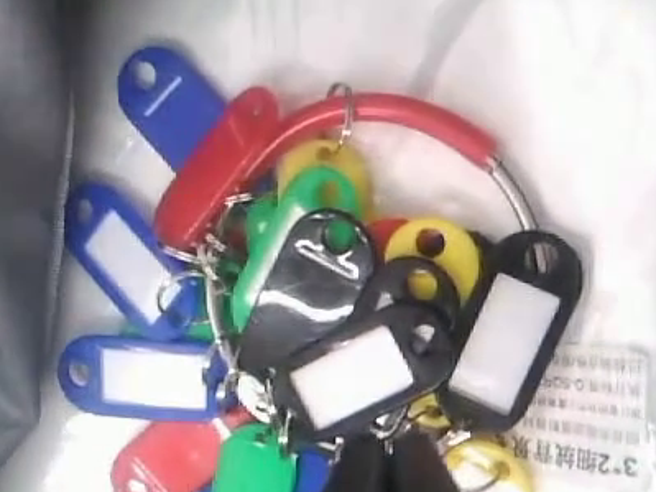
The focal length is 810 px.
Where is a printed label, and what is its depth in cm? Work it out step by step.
Position in the image: (584, 427)
Edge pixels: (573, 476), (599, 346)
Apparent size = sqrt((599 - 573)^2 + (476 - 346)^2) = 133 px
Physical size: about 3.0 cm
Distance from the camera = focal length * physical size / apparent size = 810 * 3.0 / 133 = 18.3 cm
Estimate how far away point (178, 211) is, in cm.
20.1
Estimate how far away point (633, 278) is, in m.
0.177
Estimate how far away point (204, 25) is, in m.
0.208
